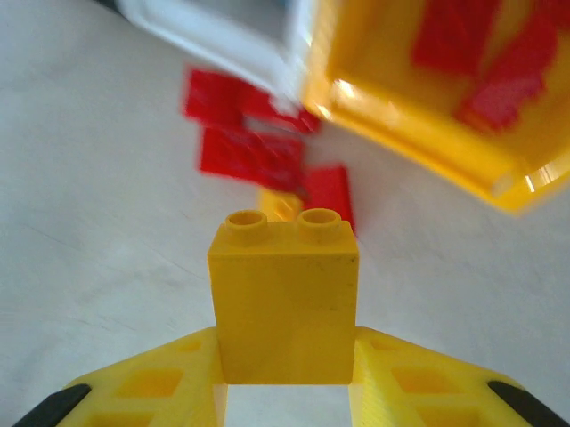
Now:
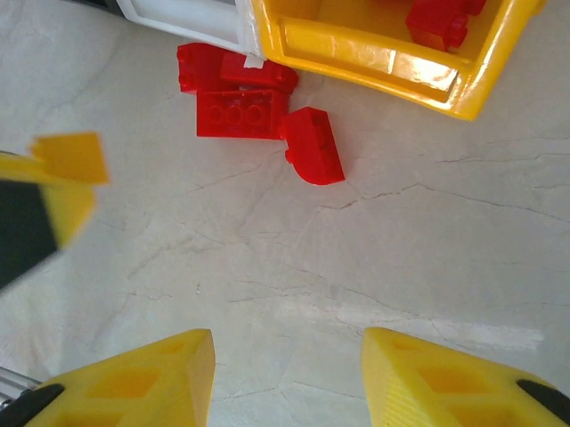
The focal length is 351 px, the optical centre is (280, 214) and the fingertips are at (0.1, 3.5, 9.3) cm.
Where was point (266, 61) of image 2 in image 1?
[300, 109]
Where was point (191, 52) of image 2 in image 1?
[208, 80]
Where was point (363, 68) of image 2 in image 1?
[413, 141]
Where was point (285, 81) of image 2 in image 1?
[312, 131]
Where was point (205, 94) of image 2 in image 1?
[213, 127]
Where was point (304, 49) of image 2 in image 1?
[353, 109]
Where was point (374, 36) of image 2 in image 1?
[432, 113]
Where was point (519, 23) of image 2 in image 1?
out of view
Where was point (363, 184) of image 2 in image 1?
[374, 242]
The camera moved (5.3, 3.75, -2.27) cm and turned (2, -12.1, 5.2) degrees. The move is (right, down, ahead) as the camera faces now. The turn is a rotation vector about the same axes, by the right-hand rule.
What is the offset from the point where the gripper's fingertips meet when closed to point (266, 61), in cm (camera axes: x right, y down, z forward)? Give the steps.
Match in image 1: (300, 109)
Lens distortion: small
With the camera's turn undone = (300, 109) rotated by (-2, 12.1, -5.2) degrees = (366, 114)
Parallax in x = 366 - 266 = 100 px
Pixels from centre = 366 - 280 = 86 px
Depth = (focal length · move right - pixels from centre · move ahead) / parallax = (351 · 5.3 - 86 · (-2.27)) / 100 = (1860.3 - (-195.22)) / 100 = 2055.52 / 100 = 20.6 cm
Right of the camera = (x - centre x) · depth / focal length = (266 - 280) · 20.6 / 351 = -0.8 cm
Down from the camera = (y - centre y) · depth / focal length = (61 - 214) · 20.6 / 351 = -9.0 cm
Offset = (right, down, depth) - fingertips = (-0.8, -9.0, 20.6) - (0.1, 3.5, 9.3) = (-0.9, -12.5, 11.3) cm
Between the fingers? no
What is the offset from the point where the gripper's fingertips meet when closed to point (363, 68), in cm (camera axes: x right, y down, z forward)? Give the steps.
Match in image 1: (413, 141)
Lens distortion: small
With the camera's turn undone = (413, 141) rotated by (-2, 12.1, -5.2) degrees = (497, 130)
Parallax in x = 497 - 363 = 134 px
Pixels from centre = 497 - 280 = 217 px
Depth = (focal length · move right - pixels from centre · move ahead) / parallax = (351 · 5.3 - 217 · (-2.27)) / 134 = (1860.3 - (-492.59)) / 134 = 2352.89 / 134 = 17.6 cm
Right of the camera = (x - centre x) · depth / focal length = (363 - 280) · 17.6 / 351 = 4.2 cm
Down from the camera = (y - centre y) · depth / focal length = (68 - 214) · 17.6 / 351 = -7.3 cm
Offset = (right, down, depth) - fingertips = (4.2, -7.3, 17.6) - (0.1, 3.5, 9.3) = (4.1, -10.8, 8.3) cm
Between the fingers? no
